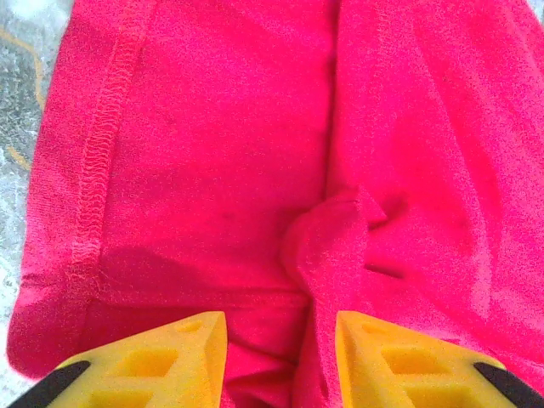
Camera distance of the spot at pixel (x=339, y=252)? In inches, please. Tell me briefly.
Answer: The range from the camera to the spot at pixel (x=339, y=252) is 4.8 inches.
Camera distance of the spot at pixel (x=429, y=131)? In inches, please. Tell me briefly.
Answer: The range from the camera to the spot at pixel (x=429, y=131) is 6.5 inches.
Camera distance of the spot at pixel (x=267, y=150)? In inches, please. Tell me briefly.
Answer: The range from the camera to the spot at pixel (x=267, y=150) is 5.8 inches.
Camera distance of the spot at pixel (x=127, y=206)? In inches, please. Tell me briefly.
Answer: The range from the camera to the spot at pixel (x=127, y=206) is 4.9 inches.
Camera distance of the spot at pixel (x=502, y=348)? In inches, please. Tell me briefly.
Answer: The range from the camera to the spot at pixel (x=502, y=348) is 8.4 inches.
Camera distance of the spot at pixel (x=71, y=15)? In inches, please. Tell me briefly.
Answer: The range from the camera to the spot at pixel (x=71, y=15) is 4.3 inches.
